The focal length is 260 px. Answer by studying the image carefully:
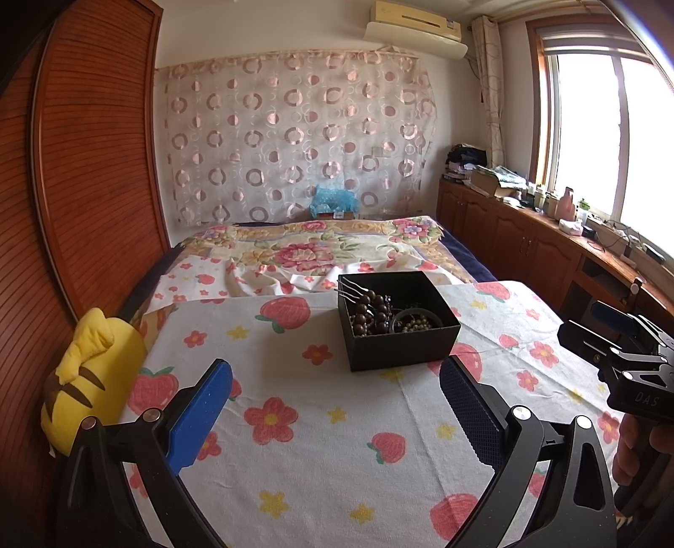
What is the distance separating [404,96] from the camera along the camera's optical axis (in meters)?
1.647

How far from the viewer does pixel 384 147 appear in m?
1.882

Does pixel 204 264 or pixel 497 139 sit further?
pixel 497 139

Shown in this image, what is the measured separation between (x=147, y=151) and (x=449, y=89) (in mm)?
2319

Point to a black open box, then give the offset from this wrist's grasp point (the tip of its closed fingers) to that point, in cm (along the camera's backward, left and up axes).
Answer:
[398,323], offset (-20.8, -8.3, -1.3)

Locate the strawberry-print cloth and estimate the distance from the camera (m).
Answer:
(320, 439), 0.216 m

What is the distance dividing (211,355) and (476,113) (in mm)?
2665

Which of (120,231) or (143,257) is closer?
(120,231)

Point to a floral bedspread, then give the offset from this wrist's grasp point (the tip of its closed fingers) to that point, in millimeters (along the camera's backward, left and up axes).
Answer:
(320, 249), offset (-1093, 75, 214)

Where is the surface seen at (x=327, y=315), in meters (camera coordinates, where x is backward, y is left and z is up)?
(-0.373, 0.013, -0.042)

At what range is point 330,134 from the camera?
5.891ft

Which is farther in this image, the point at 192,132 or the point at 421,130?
the point at 421,130

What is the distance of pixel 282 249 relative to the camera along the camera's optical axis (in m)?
1.224

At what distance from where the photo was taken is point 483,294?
42.0 cm

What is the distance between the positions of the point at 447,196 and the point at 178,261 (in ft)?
6.866

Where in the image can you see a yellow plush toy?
(84, 380)

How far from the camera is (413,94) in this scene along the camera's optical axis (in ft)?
5.377

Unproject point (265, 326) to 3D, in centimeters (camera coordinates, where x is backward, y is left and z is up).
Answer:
(-35.1, 9.9, -5.5)

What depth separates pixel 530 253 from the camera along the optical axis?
1.204 metres

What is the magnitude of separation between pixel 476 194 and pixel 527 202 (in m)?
0.401

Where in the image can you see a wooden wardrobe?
(84,169)

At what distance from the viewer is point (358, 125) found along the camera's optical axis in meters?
1.776
